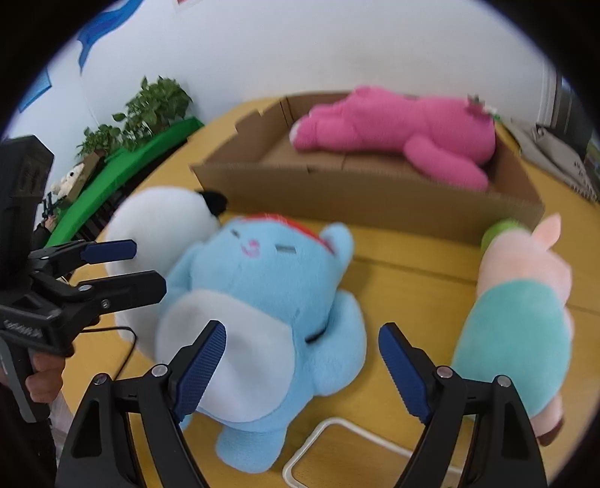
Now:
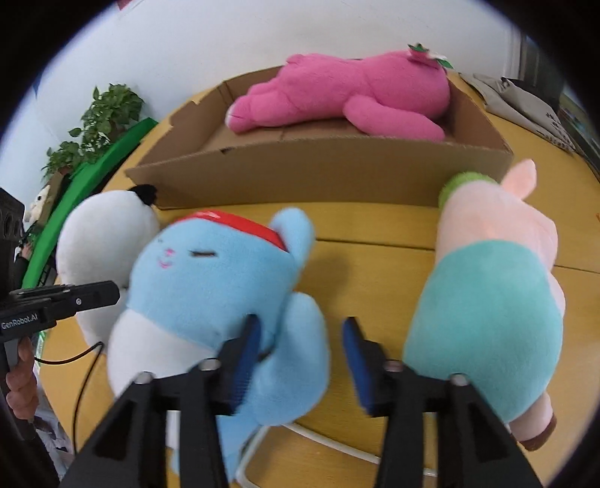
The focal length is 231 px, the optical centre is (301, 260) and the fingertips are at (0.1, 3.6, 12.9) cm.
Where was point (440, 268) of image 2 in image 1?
[485, 297]
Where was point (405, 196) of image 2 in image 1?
[451, 233]
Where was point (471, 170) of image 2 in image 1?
[511, 218]
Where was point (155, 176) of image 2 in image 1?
[225, 180]
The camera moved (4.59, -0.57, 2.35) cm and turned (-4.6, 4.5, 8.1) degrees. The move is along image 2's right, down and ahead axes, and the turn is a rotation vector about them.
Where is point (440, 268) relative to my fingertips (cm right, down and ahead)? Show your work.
In image 1: (485, 297)
Lens distortion: too large to triangulate
Depth: about 11.3 cm
Right of the camera: about 7.8 cm
Down from the camera: about 0.4 cm
From the fingertips = (right, down, depth) - fingertips = (7.8, 0.4, 11.3) - (0.1, 3.6, 12.9) = (7.7, -3.2, -1.6) cm
If I closed now, would that point be between the fingertips? no
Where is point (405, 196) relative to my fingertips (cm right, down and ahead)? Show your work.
In image 1: (451, 233)
Lens distortion: too large to triangulate
Depth: about 19.6 cm
Right of the camera: about 9.8 cm
Down from the camera: about -6.0 cm
From the fingertips = (right, down, depth) - fingertips = (9.8, -6.0, 19.6) - (0.1, 3.6, 12.9) = (9.7, -9.6, 6.7) cm
If I closed now, would that point be between the fingertips? no
